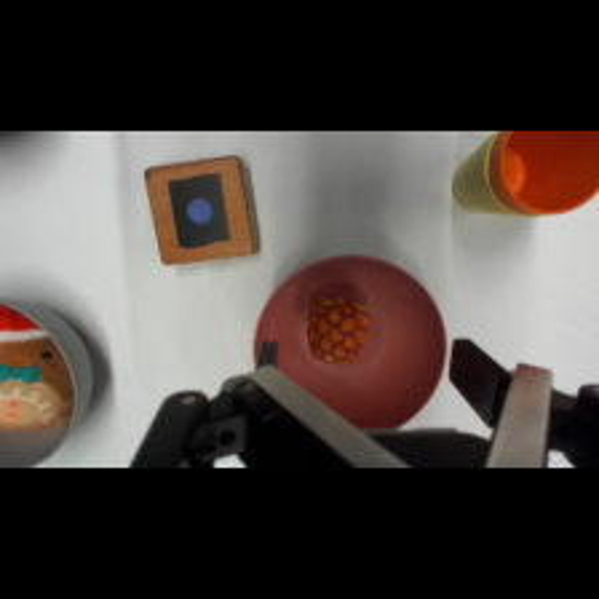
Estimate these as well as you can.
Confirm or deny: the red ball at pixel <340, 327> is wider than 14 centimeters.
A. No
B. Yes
A.
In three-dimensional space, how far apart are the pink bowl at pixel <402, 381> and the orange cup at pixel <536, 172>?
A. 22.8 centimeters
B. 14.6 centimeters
A.
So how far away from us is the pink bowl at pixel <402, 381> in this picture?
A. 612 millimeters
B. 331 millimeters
B.
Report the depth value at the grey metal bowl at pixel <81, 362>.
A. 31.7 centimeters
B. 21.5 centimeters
A.
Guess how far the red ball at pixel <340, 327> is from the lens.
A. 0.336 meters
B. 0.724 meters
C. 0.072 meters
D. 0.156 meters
A.
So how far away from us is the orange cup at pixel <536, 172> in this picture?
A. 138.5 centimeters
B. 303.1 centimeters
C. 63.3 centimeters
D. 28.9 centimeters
D.
